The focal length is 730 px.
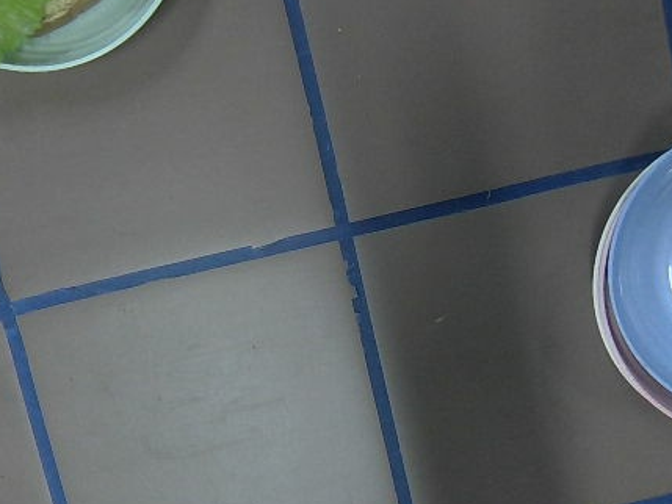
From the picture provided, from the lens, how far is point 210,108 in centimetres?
49.3

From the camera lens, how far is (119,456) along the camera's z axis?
51.1 cm

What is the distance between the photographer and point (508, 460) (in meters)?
0.511

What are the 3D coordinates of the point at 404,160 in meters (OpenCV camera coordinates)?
(0.047, -0.062, 0.495)

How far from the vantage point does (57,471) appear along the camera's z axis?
513 millimetres

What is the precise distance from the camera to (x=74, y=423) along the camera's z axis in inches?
20.07

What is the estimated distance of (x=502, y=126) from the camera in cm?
49.4

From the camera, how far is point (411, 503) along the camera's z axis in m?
0.513

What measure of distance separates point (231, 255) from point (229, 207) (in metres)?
0.033

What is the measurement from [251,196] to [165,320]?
0.345ft

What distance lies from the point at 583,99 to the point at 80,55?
33.2 cm

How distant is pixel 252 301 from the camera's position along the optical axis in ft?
1.648

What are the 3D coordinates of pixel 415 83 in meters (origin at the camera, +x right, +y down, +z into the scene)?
(0.053, -0.113, 0.492)

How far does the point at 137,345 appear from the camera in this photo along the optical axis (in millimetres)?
505

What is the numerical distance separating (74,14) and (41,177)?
11.0cm

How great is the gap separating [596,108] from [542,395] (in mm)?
199

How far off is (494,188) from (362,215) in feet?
0.299

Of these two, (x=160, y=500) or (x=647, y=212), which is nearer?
(x=647, y=212)

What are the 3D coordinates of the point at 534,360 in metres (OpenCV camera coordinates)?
(0.139, 0.076, 0.505)
